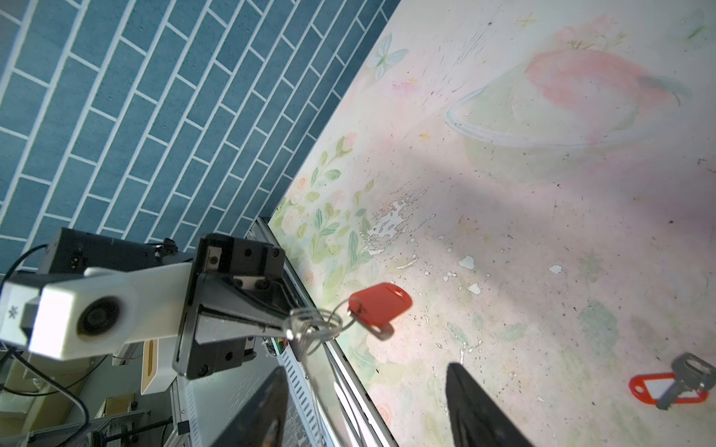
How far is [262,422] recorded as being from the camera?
70 mm

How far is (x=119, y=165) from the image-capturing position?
1.645ft

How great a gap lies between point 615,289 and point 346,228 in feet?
1.299

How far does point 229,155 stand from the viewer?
1.987 feet

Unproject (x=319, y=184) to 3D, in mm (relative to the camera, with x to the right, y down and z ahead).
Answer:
(-107, -110, 604)

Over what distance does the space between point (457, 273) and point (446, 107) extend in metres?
0.275

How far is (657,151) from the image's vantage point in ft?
0.898

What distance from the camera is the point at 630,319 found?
0.834ft

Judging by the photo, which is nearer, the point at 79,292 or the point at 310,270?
the point at 79,292

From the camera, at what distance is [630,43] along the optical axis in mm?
312

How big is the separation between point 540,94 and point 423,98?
19.3 cm

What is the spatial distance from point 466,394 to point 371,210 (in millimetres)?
421

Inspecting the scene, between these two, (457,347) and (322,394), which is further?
(322,394)

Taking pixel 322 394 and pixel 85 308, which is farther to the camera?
pixel 322 394

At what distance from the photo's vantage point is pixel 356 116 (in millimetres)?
588

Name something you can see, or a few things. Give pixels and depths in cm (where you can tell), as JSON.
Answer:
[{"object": "desk", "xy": [503, 232], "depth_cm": 34.2}, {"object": "loose key", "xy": [685, 377]}]

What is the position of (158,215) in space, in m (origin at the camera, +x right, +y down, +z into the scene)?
(-0.479, -0.039, 0.587)

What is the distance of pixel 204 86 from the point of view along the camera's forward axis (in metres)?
0.514
